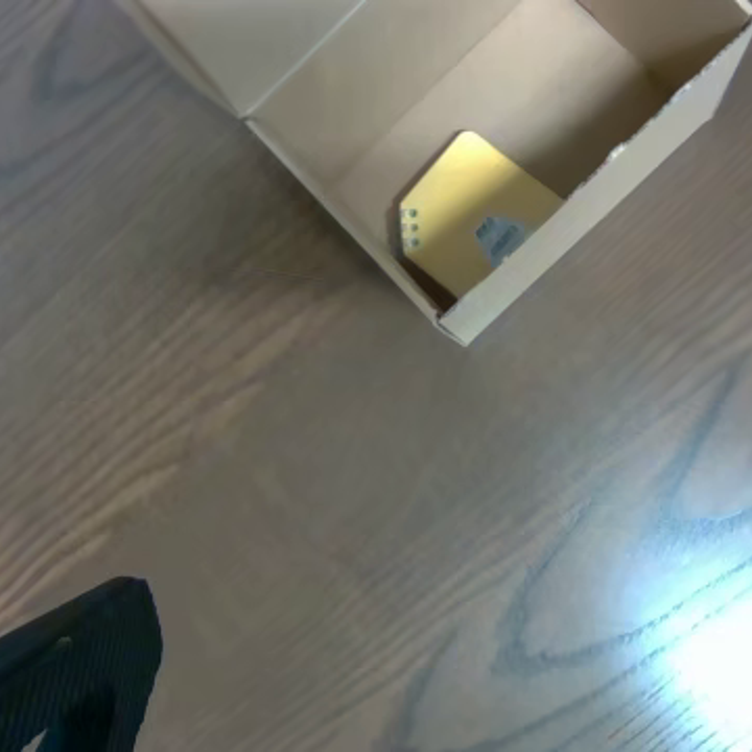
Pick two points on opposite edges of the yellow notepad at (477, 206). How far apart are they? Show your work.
Physical span: about 7.9 cm
Edges: (423, 268), (515, 163)
Span in pixels = sqrt((515 - 423)^2 + (268 - 163)^2) = 140 px
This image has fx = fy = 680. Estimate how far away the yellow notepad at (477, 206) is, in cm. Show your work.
Depth = focal length * physical span / span in pixels = 680 * 7.9 / 140 = 38.4 cm
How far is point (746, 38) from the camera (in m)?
0.298
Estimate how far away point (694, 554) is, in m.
0.368
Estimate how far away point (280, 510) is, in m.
0.404
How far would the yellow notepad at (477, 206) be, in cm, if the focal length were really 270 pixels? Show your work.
Depth = focal length * physical span / span in pixels = 270 * 7.9 / 140 = 15.2 cm
